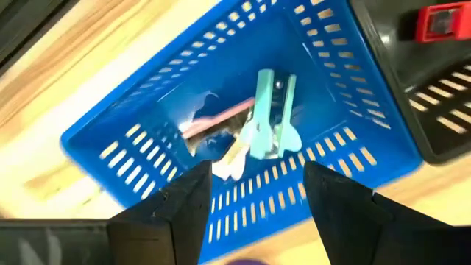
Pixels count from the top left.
If this photo were flipped top-to-bottom, on which side of centre would the black slotted basket at pixel (425, 68) be: left or right?
(1) right
(2) left
(1)

Pushing the black slotted basket at pixel (425, 68) rightward: does that bring it nearer the image centre?
(1) no
(2) yes
(1)

